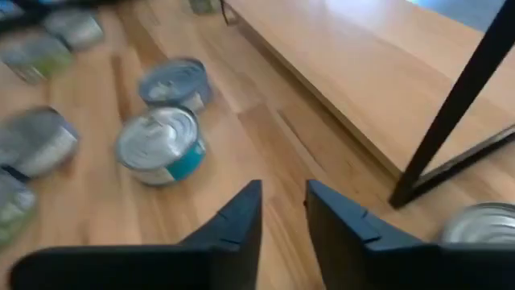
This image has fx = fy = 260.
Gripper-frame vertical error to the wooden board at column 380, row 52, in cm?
5.1 cm up
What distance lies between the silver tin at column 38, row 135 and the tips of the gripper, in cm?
31.3 cm
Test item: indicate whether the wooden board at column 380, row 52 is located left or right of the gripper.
right
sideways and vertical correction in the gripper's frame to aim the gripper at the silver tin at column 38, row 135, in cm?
25.8 cm to the left and 3.4 cm down
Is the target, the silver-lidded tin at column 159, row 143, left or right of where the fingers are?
left
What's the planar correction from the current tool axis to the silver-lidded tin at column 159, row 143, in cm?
11.1 cm to the left and 3.2 cm down
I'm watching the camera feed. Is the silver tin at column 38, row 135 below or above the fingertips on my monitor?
above
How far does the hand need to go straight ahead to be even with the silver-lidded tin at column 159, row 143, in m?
0.143 m
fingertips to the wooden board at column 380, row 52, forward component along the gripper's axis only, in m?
0.204 m
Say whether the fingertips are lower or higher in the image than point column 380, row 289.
higher
